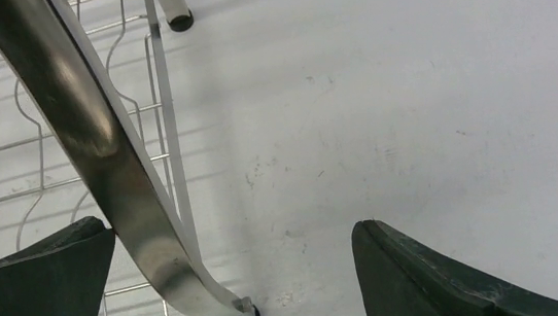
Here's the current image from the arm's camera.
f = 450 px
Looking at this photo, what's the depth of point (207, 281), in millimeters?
Approximately 172 mm.
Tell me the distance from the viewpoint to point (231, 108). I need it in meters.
Somewhere near 0.361 m.
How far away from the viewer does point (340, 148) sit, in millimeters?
That's 340 mm.
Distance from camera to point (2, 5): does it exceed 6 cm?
Yes
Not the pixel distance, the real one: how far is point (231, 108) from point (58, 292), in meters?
About 0.270 m apart.
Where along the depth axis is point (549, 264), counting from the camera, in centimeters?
Roughly 29.6 cm.
